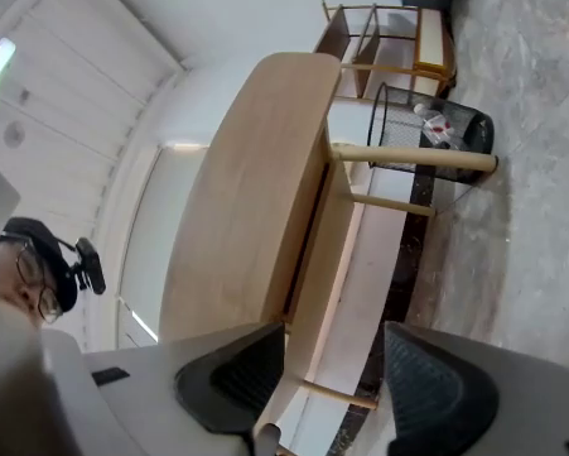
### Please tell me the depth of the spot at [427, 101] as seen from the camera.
30.5 centimeters

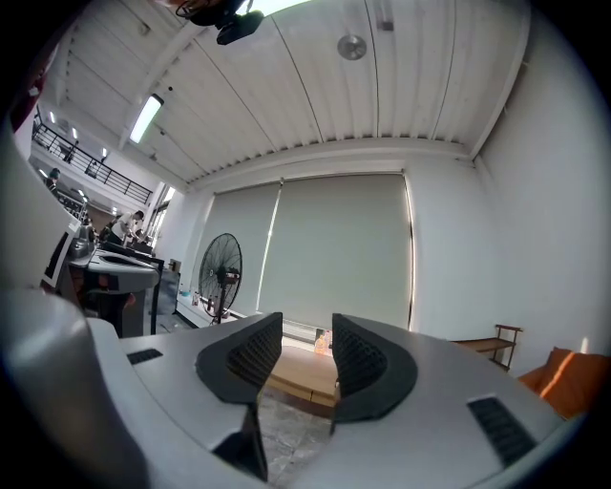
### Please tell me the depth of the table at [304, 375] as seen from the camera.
78.1 centimeters

